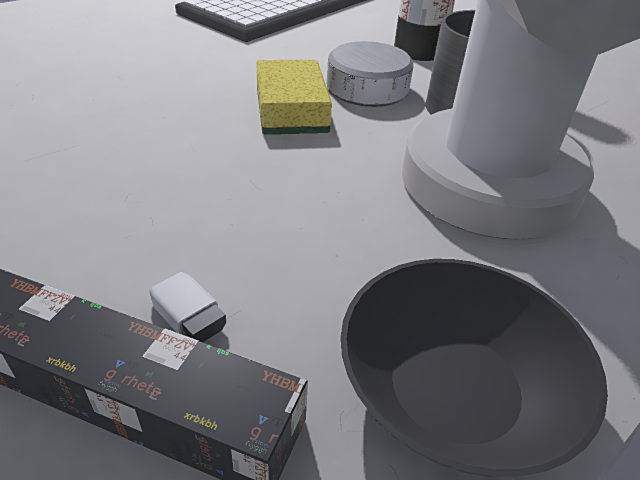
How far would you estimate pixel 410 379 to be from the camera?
0.278 m

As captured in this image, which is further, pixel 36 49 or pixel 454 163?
pixel 36 49

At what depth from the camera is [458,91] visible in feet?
1.237

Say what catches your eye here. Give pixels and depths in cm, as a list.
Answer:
- plug (188, 307): 29.5 cm
- bowl (473, 368): 28.5 cm

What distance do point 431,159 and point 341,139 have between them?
0.108 metres

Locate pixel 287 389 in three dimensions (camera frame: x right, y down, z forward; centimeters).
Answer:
(-1.4, 6.6, 23.4)

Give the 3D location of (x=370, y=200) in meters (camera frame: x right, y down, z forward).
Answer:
(0.038, -0.030, 0.401)

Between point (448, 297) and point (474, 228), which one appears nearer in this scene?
point (448, 297)

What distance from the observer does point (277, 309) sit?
31.5 centimetres

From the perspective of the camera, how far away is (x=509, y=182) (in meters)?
0.366

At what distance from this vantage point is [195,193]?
1.302 ft

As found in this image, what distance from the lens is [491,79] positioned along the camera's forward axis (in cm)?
33.7

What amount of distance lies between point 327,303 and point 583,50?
20.4 cm

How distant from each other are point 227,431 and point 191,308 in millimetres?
93

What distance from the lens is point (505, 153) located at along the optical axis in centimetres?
35.9

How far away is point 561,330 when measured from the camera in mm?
277

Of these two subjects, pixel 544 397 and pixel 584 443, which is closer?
pixel 584 443

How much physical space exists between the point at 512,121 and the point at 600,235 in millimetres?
114
